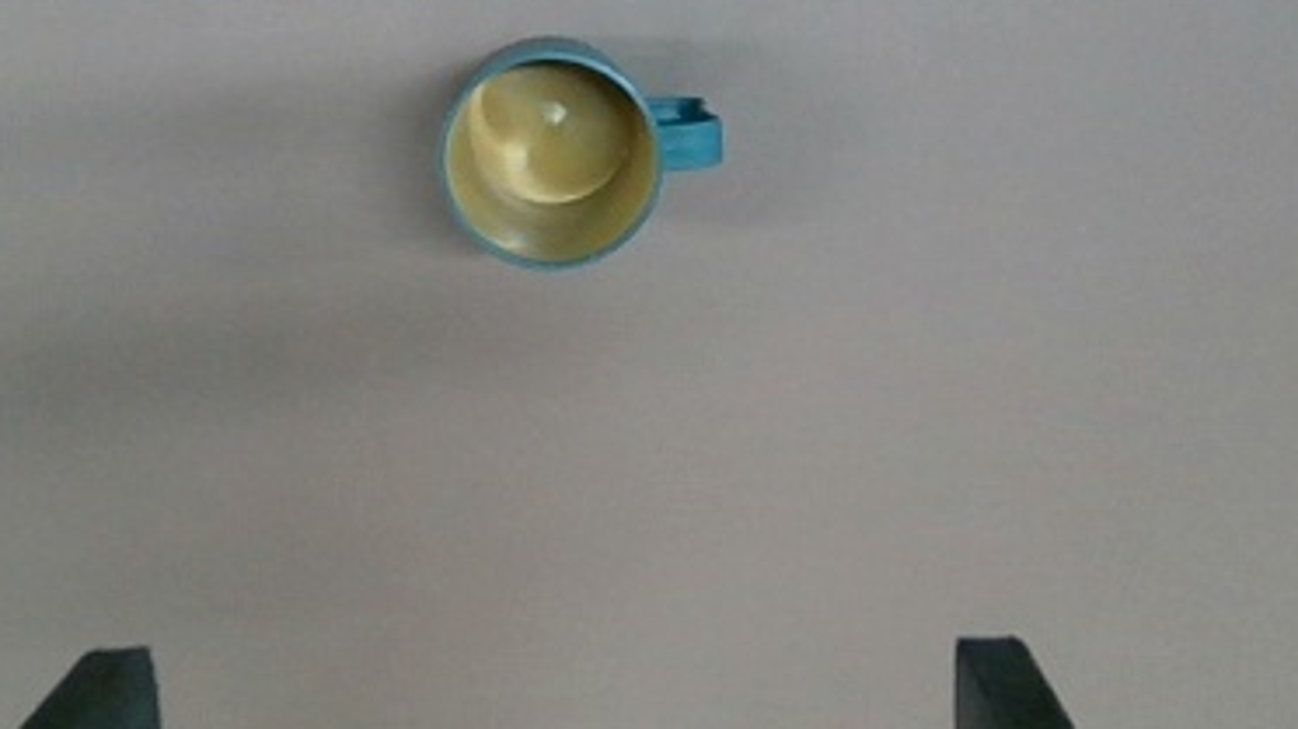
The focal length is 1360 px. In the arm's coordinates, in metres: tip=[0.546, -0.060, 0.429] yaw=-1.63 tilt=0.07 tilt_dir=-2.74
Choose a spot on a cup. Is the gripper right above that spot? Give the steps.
Cup: pixel (560, 162)
Where the gripper would land: (579, 137)
Error right in the image: about -0.009 m
Error up in the image: about -0.012 m
Image right, in the arm's axes = (cos(yaw), sin(yaw)) = (cos(-1.63), sin(-1.63)) = (-0.059, -0.998)
Image up, in the arm's axes = (-sin(yaw), cos(yaw)) = (0.998, -0.059)
Move = error right * image right + error up * image up = -0.009 * (-0.059, -0.998) + (-0.012) * (0.998, -0.059) = (-0.011, 0.010) m
Goal = tip + move = (0.546, -0.060) + (-0.011, 0.010) = (0.535, -0.050) m
Distance to move = sqrt((-0.011)^2 + 0.010^2) = 0.015 m
Lined up (within 0.02 m)? 0.015 < 0.02, so yes
